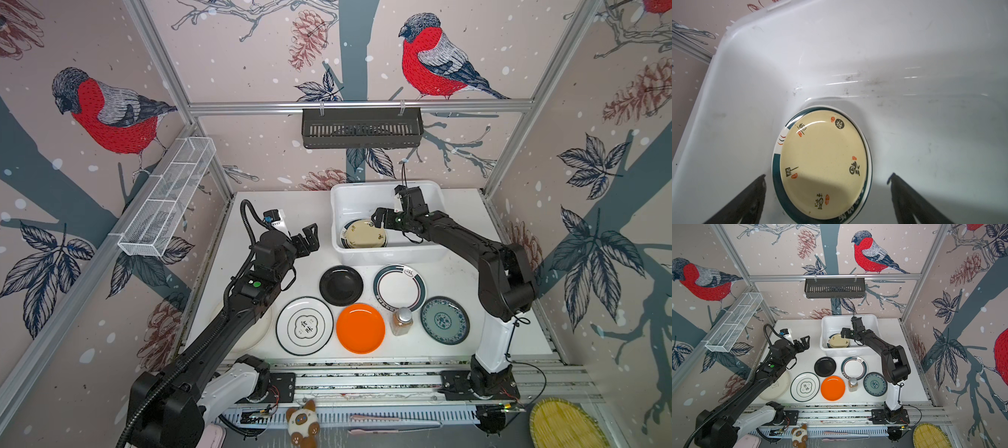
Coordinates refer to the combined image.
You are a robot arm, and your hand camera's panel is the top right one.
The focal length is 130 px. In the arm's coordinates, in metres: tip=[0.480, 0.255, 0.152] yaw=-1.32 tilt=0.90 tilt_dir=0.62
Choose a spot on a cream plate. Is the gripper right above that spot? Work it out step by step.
Cream plate: at (823, 165)
Spot straight below the gripper: (856, 170)
Gap right in the image ≈ -0.057 m
Gap up in the image ≈ 0.006 m
Image right, in the arm's axes = (cos(yaw), sin(yaw)) = (cos(-1.32), sin(-1.32)) = (0.248, -0.969)
Image up, in the arm's axes = (-sin(yaw), cos(yaw)) = (0.969, 0.248)
Move = gap right × image right + gap up × image up = -0.057 × (0.248, -0.969) + 0.006 × (0.969, 0.248) = (-0.008, 0.057) m
Target = tip + move = (0.480, 0.255) + (-0.008, 0.057) = (0.472, 0.312) m
Length of the move = √((-0.008)² + 0.057²) = 0.058 m
Lined up (within 0.02 m)? 0.058 ≥ 0.02, so no
